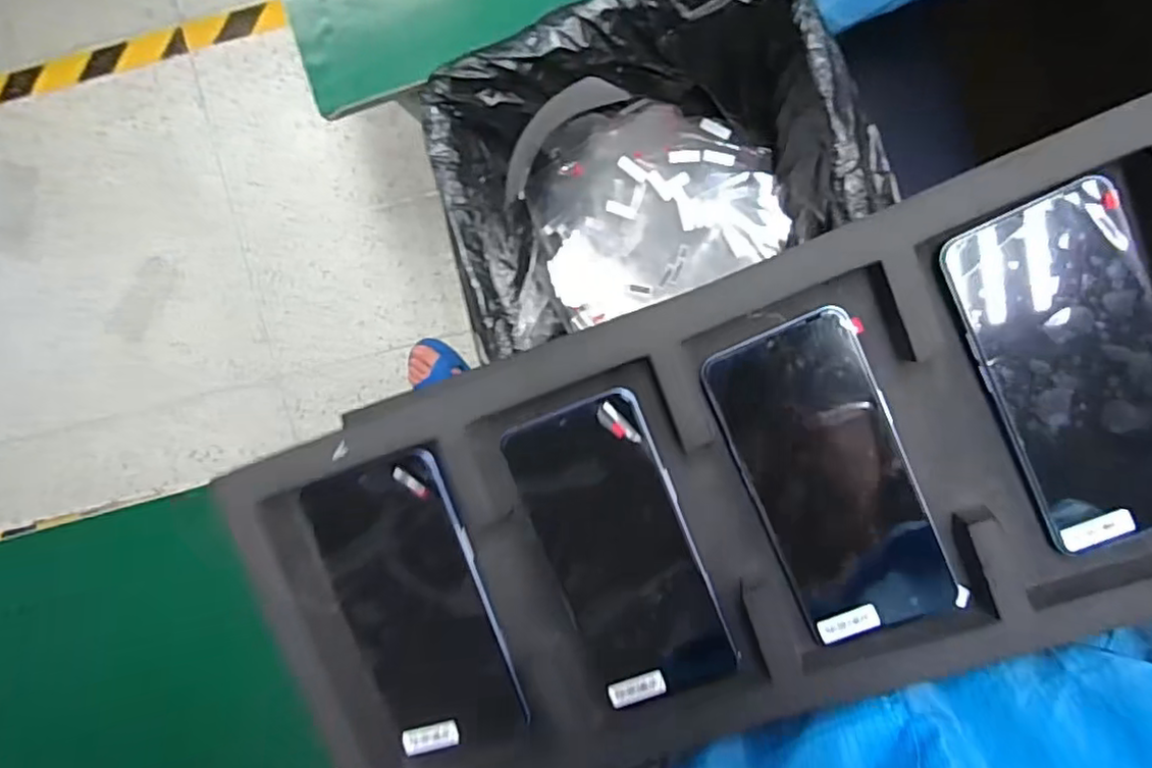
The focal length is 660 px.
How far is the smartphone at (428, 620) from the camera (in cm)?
34.9
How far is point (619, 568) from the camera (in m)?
0.335
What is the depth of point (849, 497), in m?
0.322
